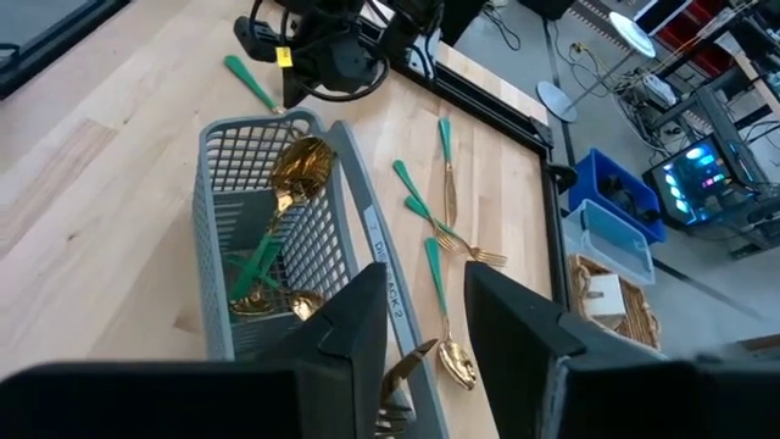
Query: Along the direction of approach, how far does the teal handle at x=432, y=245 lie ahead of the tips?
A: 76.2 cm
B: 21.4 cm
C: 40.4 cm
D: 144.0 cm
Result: C
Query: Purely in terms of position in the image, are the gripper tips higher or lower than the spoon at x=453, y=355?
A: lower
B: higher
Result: B
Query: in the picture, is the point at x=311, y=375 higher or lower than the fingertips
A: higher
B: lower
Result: B
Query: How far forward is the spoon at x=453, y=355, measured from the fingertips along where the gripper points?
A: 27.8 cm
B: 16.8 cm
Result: A
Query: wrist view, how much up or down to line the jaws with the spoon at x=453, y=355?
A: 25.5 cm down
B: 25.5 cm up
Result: A
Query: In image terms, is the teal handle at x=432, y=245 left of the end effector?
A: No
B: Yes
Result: A
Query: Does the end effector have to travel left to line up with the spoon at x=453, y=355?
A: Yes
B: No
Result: B
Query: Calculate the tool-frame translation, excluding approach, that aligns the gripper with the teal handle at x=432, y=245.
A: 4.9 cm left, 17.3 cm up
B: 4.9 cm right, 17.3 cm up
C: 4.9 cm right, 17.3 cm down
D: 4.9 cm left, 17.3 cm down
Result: C
